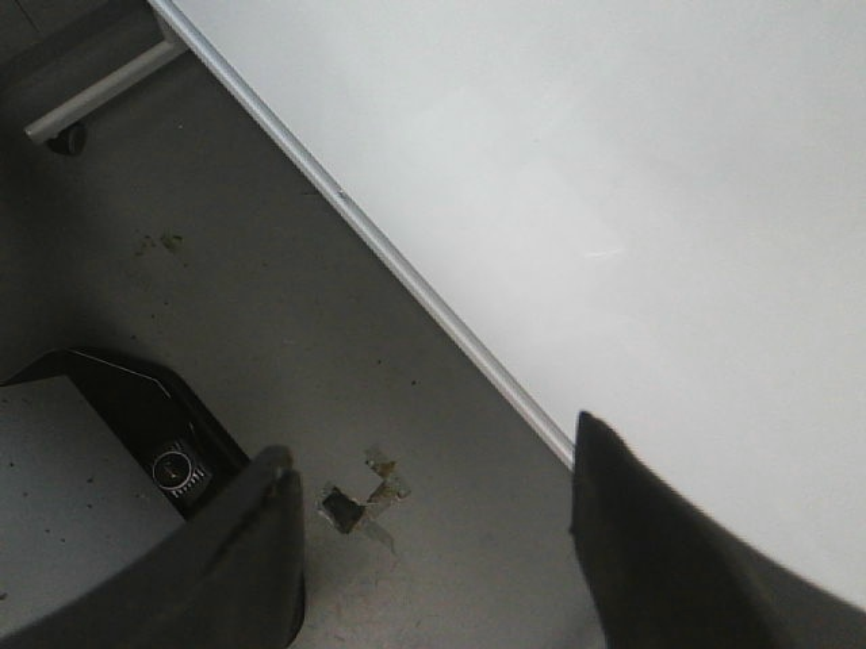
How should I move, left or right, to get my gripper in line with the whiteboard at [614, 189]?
right
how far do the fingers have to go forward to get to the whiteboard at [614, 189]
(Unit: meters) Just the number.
0.252
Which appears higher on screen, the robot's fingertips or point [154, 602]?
the robot's fingertips
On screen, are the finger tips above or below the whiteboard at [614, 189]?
below
